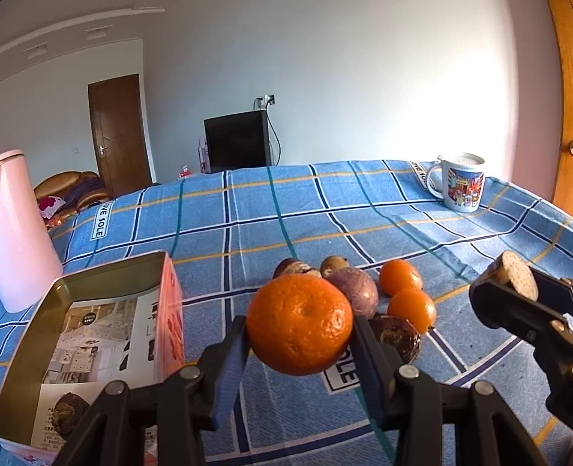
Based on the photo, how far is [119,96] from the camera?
315.8cm

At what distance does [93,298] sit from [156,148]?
4091 mm

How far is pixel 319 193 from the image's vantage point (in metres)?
0.433

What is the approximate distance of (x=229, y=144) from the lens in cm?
186.0

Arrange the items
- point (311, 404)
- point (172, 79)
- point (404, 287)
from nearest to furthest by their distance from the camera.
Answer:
point (311, 404) < point (404, 287) < point (172, 79)

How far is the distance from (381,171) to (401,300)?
0.353m

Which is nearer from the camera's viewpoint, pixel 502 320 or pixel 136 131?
pixel 502 320

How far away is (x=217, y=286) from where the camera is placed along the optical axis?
25.4cm

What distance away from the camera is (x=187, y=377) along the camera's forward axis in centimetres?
6.9

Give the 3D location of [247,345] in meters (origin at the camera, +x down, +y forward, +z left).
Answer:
(0.046, 0.101, 0.016)

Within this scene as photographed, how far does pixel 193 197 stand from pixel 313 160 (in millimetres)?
1284

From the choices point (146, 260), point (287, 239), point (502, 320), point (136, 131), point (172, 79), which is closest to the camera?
point (502, 320)

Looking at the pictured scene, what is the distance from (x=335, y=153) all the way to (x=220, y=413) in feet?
4.983

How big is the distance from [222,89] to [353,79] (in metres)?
1.288

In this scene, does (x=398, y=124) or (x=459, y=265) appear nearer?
(x=459, y=265)

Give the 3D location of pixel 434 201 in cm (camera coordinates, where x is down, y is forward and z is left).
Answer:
(-6.6, 44.6, -28.3)

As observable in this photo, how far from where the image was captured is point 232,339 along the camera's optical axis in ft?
0.304

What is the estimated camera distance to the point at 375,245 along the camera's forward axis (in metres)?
0.309

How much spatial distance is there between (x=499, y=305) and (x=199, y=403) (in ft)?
0.421

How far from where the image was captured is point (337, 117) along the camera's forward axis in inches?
53.50

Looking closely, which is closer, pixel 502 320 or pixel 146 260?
pixel 502 320

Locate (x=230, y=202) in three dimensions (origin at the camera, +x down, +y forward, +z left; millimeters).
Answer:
(-48, 410, 89)

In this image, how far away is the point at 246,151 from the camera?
5.730ft
